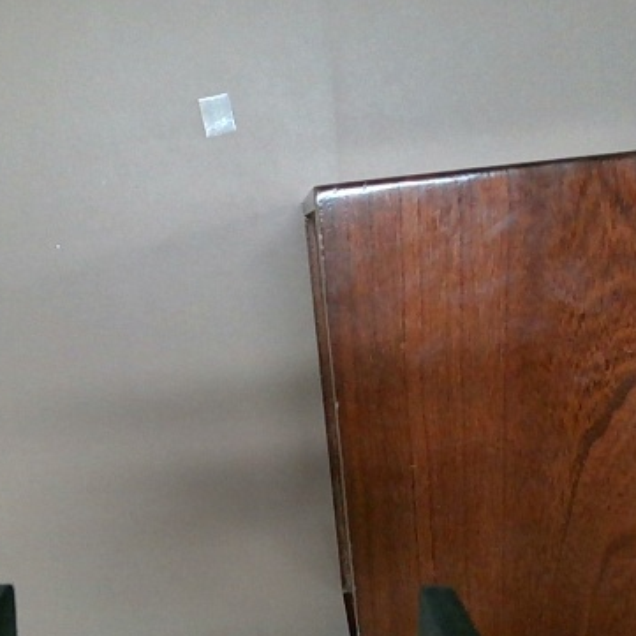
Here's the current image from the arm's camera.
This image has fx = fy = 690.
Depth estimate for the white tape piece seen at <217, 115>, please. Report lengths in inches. 21.1 inches
